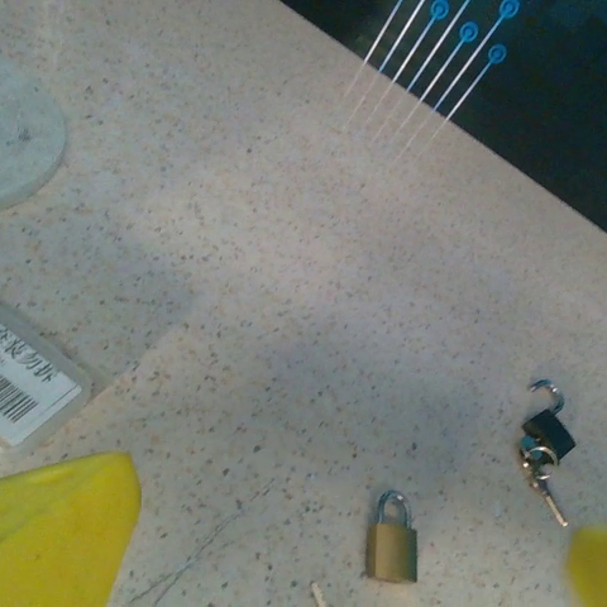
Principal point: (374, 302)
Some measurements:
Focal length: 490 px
**I'm trying to figure out where the small brass padlock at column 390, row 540 is compared to the tips of the gripper fingers. Can you give me x, y, z in metres? The axes follow the camera: x right, y up, z backward.**
(0.006, -0.081, -0.145)

**Relative to the camera, where is the grey disc? Axes are x right, y up, z backward; units are metres.**
(-0.190, 0.097, -0.258)

